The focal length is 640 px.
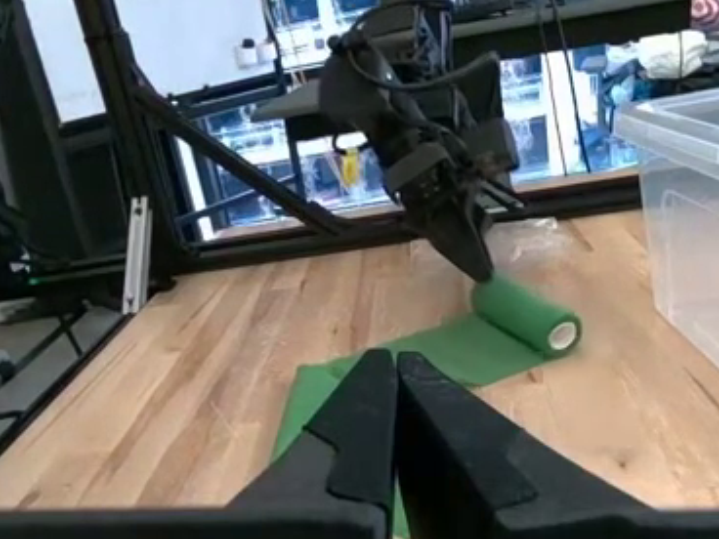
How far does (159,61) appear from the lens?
10.297ft

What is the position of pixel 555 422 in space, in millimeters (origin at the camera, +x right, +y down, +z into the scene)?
(119, 93, 387)

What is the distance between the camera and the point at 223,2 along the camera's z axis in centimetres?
319.8

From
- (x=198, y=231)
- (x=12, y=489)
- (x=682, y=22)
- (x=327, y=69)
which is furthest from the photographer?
(x=682, y=22)

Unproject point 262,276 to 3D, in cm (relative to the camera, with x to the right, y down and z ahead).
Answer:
(-11.5, 0.8, 73.9)

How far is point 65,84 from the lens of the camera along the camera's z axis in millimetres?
2680

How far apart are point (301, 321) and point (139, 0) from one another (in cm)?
299.1

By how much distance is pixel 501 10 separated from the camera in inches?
43.38

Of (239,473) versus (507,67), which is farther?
(507,67)

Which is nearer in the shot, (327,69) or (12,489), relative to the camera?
(12,489)

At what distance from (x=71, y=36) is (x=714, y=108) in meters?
2.855

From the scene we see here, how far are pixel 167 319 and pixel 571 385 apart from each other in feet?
1.396

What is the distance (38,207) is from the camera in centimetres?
284.2

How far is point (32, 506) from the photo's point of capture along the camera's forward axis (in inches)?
15.71

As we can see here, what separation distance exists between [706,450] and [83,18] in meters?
0.724

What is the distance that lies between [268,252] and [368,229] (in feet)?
0.421

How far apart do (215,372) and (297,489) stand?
0.490m

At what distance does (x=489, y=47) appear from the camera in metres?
1.024

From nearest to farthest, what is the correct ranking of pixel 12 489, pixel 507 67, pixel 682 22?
1. pixel 12 489
2. pixel 682 22
3. pixel 507 67

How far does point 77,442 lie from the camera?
1.518 feet

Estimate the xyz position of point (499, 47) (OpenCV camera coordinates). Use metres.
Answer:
(0.225, -0.359, 1.023)

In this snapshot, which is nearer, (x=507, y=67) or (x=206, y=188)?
(x=206, y=188)

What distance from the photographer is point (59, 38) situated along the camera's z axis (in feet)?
8.695
